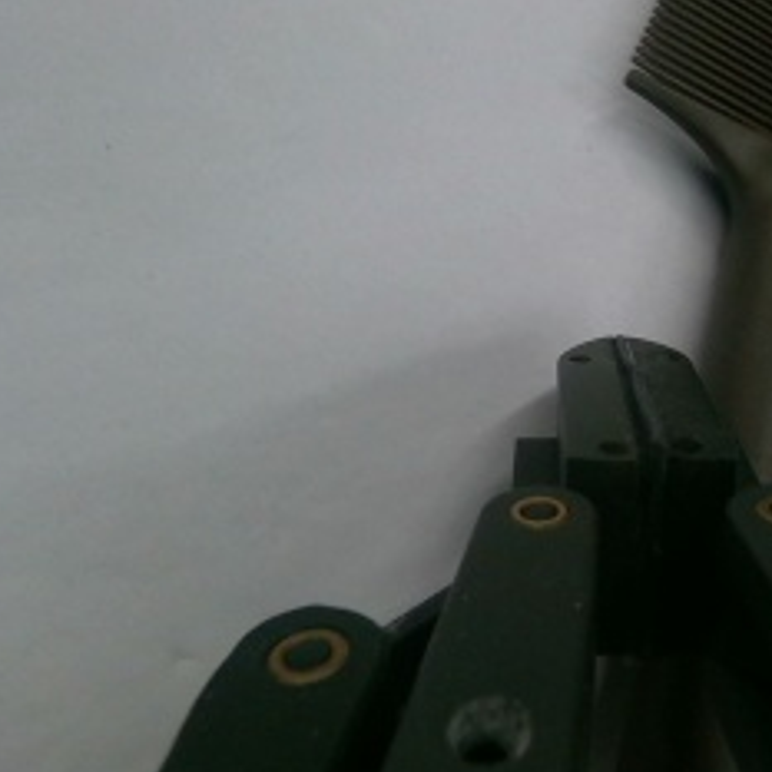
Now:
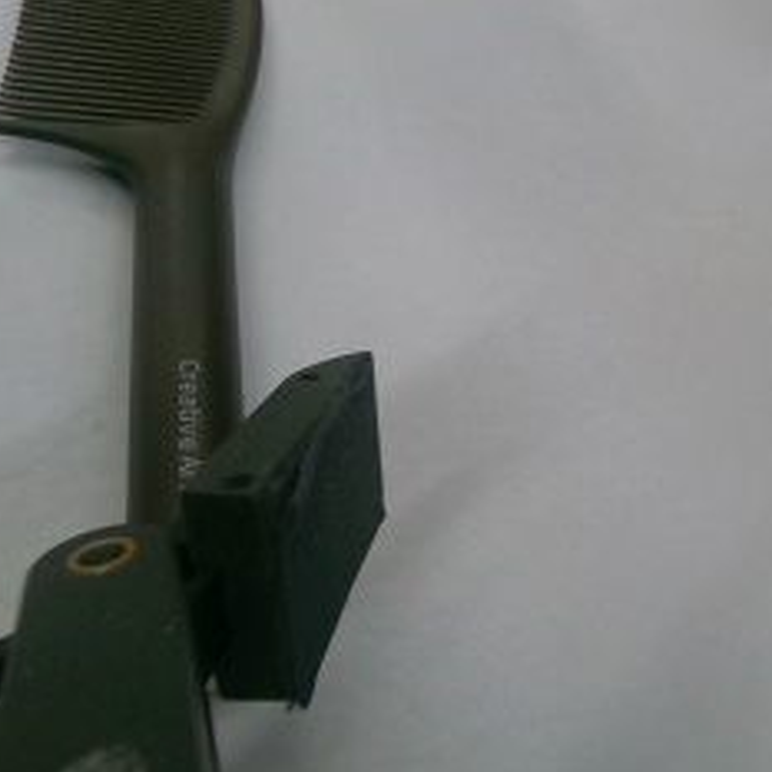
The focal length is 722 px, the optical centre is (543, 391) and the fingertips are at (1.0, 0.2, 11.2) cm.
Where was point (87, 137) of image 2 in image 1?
[706, 126]
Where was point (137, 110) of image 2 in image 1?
[760, 113]
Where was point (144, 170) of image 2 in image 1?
[748, 189]
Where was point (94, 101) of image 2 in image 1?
[724, 84]
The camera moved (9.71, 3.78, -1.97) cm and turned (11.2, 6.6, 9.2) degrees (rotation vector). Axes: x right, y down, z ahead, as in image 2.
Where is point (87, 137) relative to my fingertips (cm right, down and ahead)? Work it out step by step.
Match in image 1: (706, 126)
Lens distortion: small
With the camera's turn undone = (706, 126) rotated by (-11.2, -6.6, -9.2) degrees = (584, 265)
Parallax in x = 584 − 87 = 497 px
Pixels from centre = 584 − 543 = 41 px
Depth = (focal length × move right − pixels from centre × move ahead) / parallax = (722 × 9.71 − 41 × (-1.97)) / 497 = (7010.62 − (-80.77)) / 497 = 7091.39 / 497 = 14.3 cm
Right of the camera = (x − centre x) × depth / focal length = (87 − 543) × 14.3 / 722 = -9.0 cm
Down from the camera = (y − centre y) × depth / focal length = (137 − 391) × 14.3 / 722 = -5.0 cm
Offset = (right, down, depth) − fingertips = (-9.0, -5.0, 14.3) − (1.0, 0.2, 11.2) = (-10.0, -5.2, 3.1) cm
Would the fingertips close on that exact spot? no
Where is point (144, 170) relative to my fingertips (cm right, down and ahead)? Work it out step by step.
Match in image 1: (748, 189)
Lens distortion: small
With the camera's turn undone = (748, 189) rotated by (-11.2, -6.6, -9.2) degrees = (633, 316)
Parallax in x = 633 − 144 = 489 px
Pixels from centre = 633 − 543 = 90 px
Depth = (focal length × move right − pixels from centre × move ahead) / parallax = (722 × 9.71 − 90 × (-1.97)) / 489 = (7010.62 − (-177.3)) / 489 = 7187.92 / 489 = 14.7 cm
Right of the camera = (x − centre x) × depth / focal length = (144 − 543) × 14.7 / 722 = -8.1 cm
Down from the camera = (y − centre y) × depth / focal length = (170 − 391) × 14.7 / 722 = -4.5 cm
Offset = (right, down, depth) − fingertips = (-8.1, -4.5, 14.7) − (1.0, 0.2, 11.2) = (-9.1, -4.7, 3.5) cm
Would the fingertips close on that exact spot? no
